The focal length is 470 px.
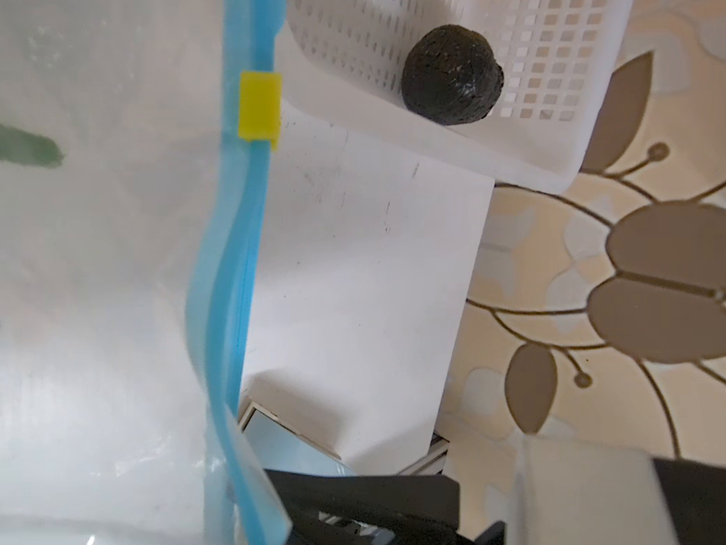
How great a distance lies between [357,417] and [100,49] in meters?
0.35

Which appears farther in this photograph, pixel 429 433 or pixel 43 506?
pixel 429 433

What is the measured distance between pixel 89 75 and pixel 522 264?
52.7cm

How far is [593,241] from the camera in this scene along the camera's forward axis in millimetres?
578

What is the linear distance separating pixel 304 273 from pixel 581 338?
38.4 centimetres

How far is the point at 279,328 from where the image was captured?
32.7cm

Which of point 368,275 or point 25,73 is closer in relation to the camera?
point 25,73

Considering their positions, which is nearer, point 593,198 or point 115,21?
point 115,21

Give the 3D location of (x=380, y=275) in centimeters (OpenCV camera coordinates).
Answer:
(1.1, 0.4, 42.0)

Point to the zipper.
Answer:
(227, 281)

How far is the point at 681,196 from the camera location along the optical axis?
0.54 meters

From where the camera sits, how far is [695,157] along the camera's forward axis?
0.53 meters

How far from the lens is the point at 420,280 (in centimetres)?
48.0

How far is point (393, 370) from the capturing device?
0.48 metres

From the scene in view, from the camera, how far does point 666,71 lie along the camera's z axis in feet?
1.79

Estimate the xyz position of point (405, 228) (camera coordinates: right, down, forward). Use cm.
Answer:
(3.3, -3.4, 43.4)

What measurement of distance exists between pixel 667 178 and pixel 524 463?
53.2cm

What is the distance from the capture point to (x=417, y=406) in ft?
1.80
